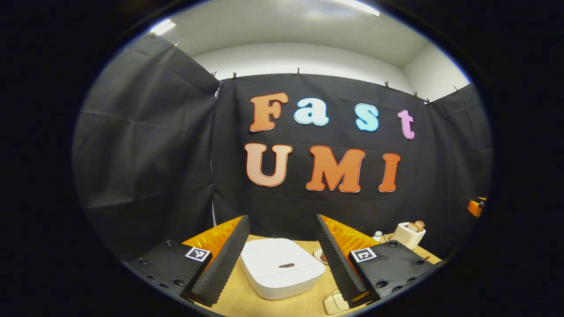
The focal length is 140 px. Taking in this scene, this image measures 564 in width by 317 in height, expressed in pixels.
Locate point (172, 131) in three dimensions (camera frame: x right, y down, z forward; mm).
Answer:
(-649, -184, 626)

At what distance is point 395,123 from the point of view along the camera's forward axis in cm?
79.5

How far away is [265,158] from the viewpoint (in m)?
0.93

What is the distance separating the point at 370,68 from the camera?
3.733ft

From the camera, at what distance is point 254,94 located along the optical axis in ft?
3.29

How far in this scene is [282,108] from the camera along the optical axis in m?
0.95

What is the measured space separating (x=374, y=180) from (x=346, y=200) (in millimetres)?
248

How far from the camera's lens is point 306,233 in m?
0.83

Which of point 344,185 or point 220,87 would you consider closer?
point 344,185

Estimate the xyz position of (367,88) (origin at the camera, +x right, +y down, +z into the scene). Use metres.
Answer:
(0.697, -0.656, 0.862)

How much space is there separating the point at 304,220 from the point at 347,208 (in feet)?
0.98

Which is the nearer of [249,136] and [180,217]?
[180,217]

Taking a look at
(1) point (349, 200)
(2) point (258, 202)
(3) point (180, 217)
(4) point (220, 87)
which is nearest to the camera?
(3) point (180, 217)

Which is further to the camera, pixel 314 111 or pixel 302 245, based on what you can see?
pixel 314 111

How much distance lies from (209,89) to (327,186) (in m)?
1.28

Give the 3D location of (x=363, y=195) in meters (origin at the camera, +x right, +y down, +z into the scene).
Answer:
(0.539, 0.275, 0.798)

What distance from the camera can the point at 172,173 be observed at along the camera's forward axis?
2.023ft

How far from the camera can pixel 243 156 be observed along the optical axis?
0.98 meters

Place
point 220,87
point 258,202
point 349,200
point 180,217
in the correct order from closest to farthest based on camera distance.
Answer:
point 180,217 < point 349,200 < point 258,202 < point 220,87

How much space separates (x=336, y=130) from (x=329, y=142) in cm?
11.5

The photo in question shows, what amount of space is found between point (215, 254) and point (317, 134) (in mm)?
906

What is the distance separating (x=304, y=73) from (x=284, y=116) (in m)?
0.53

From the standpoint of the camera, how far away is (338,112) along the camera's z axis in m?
0.88
